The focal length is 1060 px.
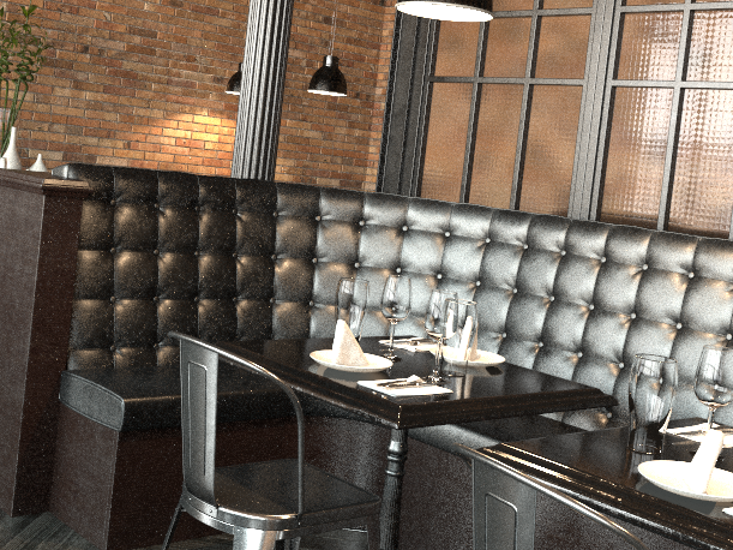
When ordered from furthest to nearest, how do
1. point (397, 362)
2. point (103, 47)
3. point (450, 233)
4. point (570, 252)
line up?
point (103, 47)
point (450, 233)
point (570, 252)
point (397, 362)

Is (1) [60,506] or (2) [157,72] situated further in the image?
(2) [157,72]

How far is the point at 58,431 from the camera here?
147 inches

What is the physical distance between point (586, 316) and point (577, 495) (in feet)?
5.73

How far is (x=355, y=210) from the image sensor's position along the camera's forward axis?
4.37m

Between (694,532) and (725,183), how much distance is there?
230 centimetres

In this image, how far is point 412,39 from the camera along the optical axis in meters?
5.22

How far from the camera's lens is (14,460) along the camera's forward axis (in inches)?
144

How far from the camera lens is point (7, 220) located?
3.77m

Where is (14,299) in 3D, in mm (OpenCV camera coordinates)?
(-1215, 83, 3701)

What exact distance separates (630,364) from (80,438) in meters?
1.86

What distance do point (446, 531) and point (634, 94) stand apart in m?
1.89

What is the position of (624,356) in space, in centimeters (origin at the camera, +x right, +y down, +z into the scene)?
(88, 28, 366)

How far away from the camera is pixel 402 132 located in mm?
5266

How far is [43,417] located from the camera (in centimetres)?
368

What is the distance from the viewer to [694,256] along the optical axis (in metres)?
3.54

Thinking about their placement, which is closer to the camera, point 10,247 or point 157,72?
point 10,247

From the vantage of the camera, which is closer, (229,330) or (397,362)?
(397,362)

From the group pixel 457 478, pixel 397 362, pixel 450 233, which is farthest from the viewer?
pixel 450 233

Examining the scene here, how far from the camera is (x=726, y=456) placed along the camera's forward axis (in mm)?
2431

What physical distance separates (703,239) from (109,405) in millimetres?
2017

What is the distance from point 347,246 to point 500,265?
65 cm

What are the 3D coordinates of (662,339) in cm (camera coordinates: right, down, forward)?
(99, 21, 356)
